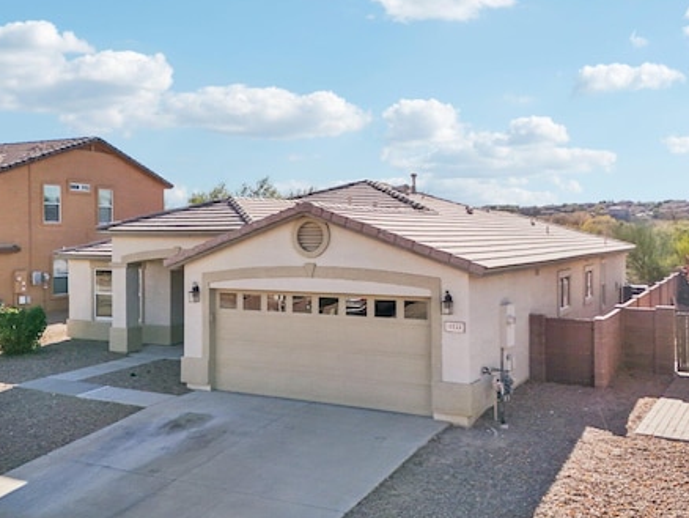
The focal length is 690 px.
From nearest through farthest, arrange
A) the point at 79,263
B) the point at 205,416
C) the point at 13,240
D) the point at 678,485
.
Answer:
the point at 678,485 < the point at 205,416 < the point at 79,263 < the point at 13,240

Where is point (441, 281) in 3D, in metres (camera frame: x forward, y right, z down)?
(11.67, 1.61, 0.36)

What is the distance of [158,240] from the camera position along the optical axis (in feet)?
57.7

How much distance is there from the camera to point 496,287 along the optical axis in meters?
12.8

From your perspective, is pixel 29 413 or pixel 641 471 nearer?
pixel 641 471

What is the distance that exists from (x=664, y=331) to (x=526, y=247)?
3509mm

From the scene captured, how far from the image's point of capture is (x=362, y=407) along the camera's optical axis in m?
12.4

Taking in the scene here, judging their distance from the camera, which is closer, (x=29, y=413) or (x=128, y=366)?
(x=29, y=413)

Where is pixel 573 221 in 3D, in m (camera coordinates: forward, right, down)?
(50.31, 16.30, -2.72)

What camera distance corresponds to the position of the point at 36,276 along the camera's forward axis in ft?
86.7

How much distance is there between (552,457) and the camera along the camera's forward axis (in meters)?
10.2

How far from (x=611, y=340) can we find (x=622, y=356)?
142 centimetres

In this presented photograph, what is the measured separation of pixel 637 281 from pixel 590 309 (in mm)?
13136

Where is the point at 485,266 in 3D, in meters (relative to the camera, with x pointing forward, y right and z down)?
(11.25, 2.25, 0.12)

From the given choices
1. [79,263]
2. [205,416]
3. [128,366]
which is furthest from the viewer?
[79,263]

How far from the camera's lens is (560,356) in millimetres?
14774

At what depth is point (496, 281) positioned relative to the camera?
12.8 m

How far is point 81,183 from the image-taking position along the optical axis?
1127 inches

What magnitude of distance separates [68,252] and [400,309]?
12.5m

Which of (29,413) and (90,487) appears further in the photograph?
(29,413)

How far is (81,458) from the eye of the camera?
10.3 meters

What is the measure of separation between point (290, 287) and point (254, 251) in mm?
1072

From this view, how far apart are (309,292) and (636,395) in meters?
6.82
